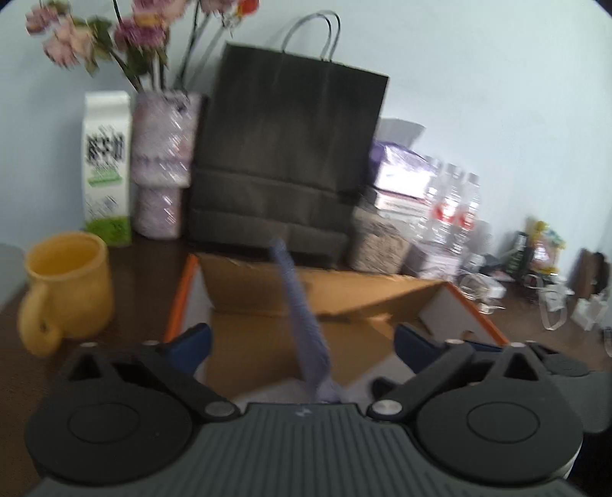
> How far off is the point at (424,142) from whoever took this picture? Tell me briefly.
The point at (424,142) has a depth from the camera of 51.5 cm.
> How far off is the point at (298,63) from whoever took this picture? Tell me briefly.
The point at (298,63) has a depth from the camera of 35.1 cm.
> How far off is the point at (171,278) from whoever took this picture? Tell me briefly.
The point at (171,278) has a depth from the camera of 34.9 cm.
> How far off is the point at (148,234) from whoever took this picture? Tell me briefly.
The point at (148,234) has a depth from the camera of 42.5 cm.
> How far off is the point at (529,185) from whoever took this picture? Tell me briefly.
The point at (529,185) has a depth from the camera of 58.8 cm.
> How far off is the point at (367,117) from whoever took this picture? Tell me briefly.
The point at (367,117) has a depth from the camera of 38.0 cm.
